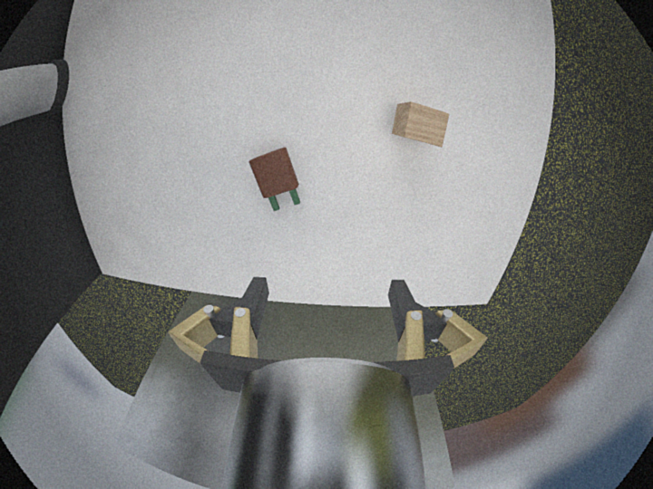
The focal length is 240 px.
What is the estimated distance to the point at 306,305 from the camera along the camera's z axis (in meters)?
0.68

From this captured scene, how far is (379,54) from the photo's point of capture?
0.16 metres

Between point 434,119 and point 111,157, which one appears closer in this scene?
point 434,119

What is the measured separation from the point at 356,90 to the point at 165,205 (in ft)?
0.80

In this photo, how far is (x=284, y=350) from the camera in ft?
1.76

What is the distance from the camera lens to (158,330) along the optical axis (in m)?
1.48

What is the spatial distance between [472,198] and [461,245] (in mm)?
61

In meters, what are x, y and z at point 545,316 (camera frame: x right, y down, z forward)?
(1.967, 0.648, 1.393)

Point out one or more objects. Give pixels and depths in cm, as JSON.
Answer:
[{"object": "block", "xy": [420, 123], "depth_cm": 15.5}, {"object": "plug", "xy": [275, 176], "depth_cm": 20.3}]

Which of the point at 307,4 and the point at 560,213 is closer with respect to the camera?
the point at 307,4

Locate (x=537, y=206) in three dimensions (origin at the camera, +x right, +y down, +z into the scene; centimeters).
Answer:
(114.7, -20.5, 90.7)

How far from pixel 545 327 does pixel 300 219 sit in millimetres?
2628

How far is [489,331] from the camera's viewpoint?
1419mm

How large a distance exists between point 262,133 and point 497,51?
26.2 centimetres

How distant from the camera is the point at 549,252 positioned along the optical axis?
1.05 meters

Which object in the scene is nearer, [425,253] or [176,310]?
[425,253]

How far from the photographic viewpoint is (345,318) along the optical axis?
0.65 metres

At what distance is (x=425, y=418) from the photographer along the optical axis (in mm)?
379
